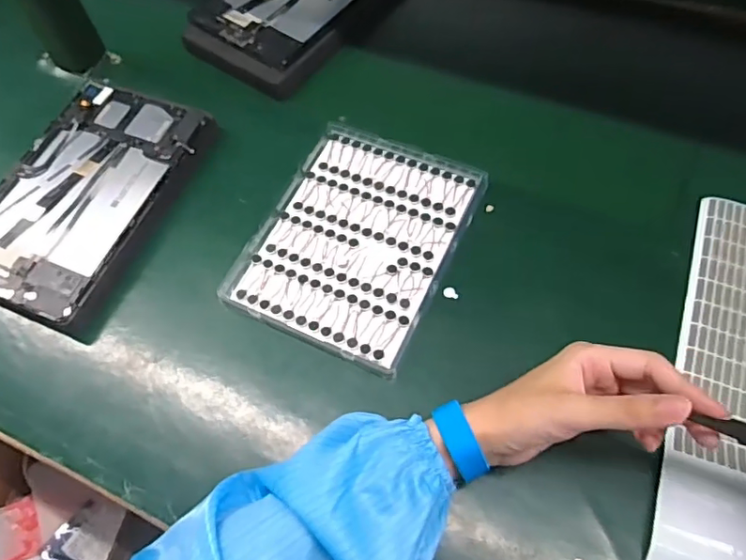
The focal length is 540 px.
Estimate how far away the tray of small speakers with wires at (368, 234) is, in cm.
48.5
